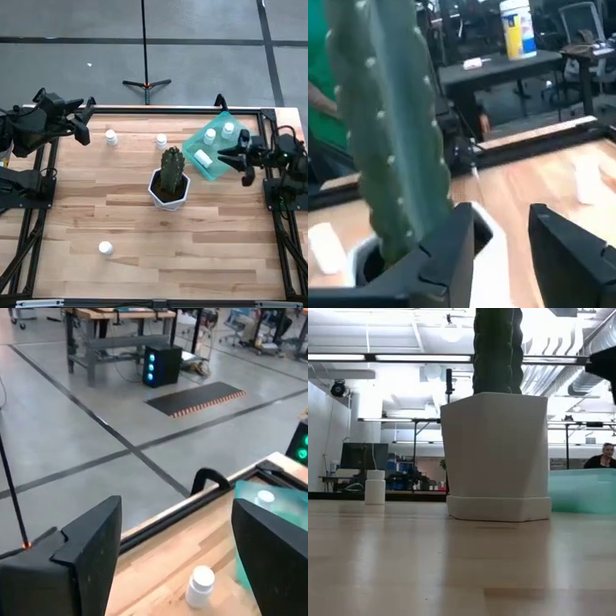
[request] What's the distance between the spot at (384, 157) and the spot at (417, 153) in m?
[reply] 0.024 meters
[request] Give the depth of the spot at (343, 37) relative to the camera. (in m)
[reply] 0.206 meters
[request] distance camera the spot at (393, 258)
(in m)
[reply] 0.266 meters
